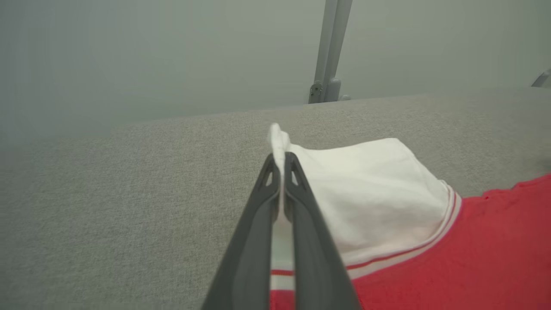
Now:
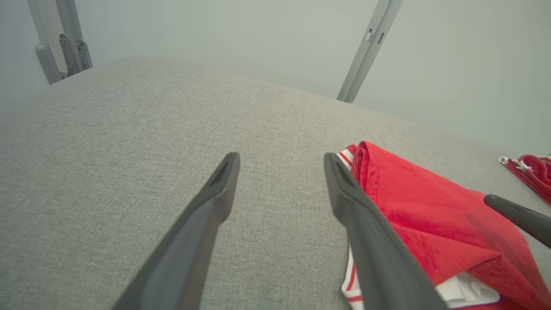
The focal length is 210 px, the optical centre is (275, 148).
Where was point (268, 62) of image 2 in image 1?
[211, 65]
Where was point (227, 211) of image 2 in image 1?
moved
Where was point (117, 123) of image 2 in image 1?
out of view
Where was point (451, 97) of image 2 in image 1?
[452, 37]
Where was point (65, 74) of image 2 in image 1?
out of view
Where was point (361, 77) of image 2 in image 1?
[340, 45]
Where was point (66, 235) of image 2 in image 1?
out of view
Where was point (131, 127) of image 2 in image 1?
out of view
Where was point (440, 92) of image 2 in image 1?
[439, 35]
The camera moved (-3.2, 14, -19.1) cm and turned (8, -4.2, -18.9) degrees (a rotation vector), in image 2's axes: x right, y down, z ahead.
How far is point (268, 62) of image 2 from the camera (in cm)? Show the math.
In image 1: (211, 65)
Lens distortion: small
Without the rotation = (211, 65) rotated by (-8, 4.2, 18.9) degrees = (253, 85)
Shift in y = 85 − 62 = 23 px
Pixels from centre = 85 − 148 = -63 px
Depth = (focal length × move down − pixels from centre × move ahead) ÷ shift = (210 × 14 − (-63) × (-19.1)) ÷ 23 = (2940 − 1203.3) ÷ 23 = 1736.7 ÷ 23 = 75.5 cm
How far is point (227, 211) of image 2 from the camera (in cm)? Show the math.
In image 1: it moved, so can't triangulate
Estimated depth ≈ 8.6 cm
